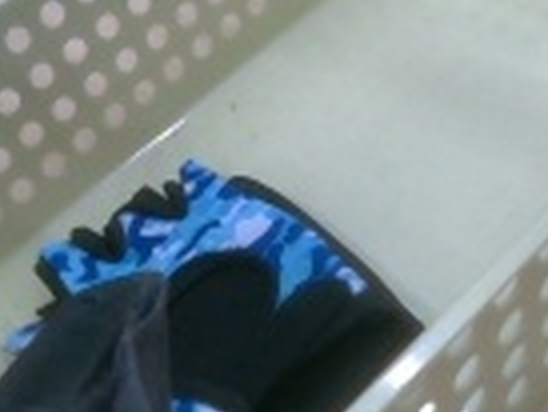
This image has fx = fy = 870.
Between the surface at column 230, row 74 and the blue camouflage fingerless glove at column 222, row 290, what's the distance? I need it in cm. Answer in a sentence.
The actual distance between the surface at column 230, row 74 and the blue camouflage fingerless glove at column 222, row 290 is close to 13.2 cm.
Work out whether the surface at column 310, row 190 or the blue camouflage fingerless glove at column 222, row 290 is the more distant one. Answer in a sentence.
Of the surface at column 310, row 190 and the blue camouflage fingerless glove at column 222, row 290, the camera is farther from the surface at column 310, row 190.
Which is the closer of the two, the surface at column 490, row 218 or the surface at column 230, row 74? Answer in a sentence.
Comparing the surface at column 490, row 218 and the surface at column 230, row 74, the smaller distance from the camera belongs to the surface at column 490, row 218.
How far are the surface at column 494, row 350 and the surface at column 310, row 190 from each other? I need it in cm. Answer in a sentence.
The surface at column 310, row 190 lies at a distance from the surface at column 494, row 350 of about 13.6 cm.
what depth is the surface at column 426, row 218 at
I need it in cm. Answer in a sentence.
In this image, the depth of the surface at column 426, row 218 is roughly 29.2 cm.
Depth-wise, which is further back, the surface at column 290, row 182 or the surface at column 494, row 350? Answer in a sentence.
Of the surface at column 290, row 182 and the surface at column 494, row 350, the more remote from the camera is the surface at column 290, row 182.
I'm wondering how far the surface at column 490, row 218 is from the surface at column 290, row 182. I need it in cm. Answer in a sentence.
The segment joining the surface at column 290, row 182 and the surface at column 490, row 218 has a length of 7.7 cm.
